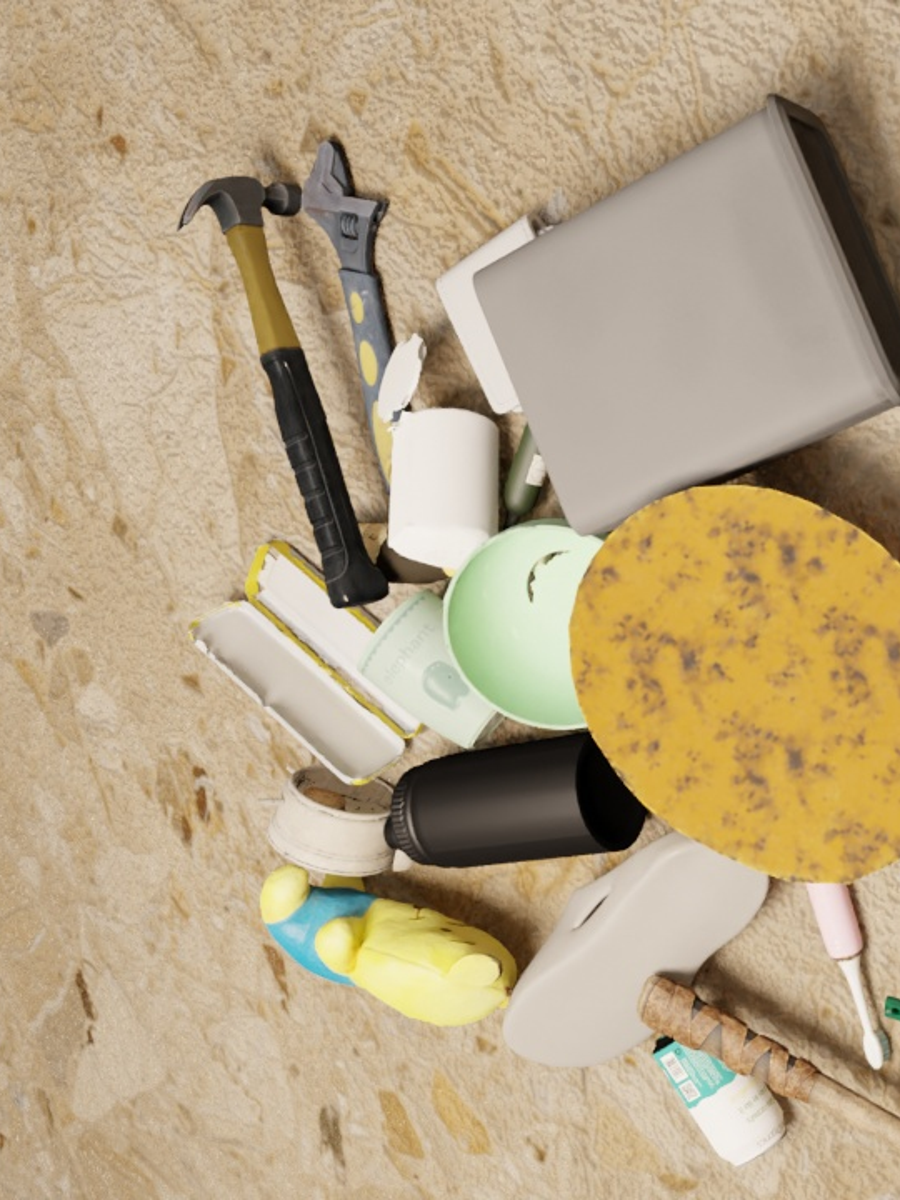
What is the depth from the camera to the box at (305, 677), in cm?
122.2
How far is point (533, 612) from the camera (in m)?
1.015
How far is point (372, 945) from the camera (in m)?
1.135
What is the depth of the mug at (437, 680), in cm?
113.0
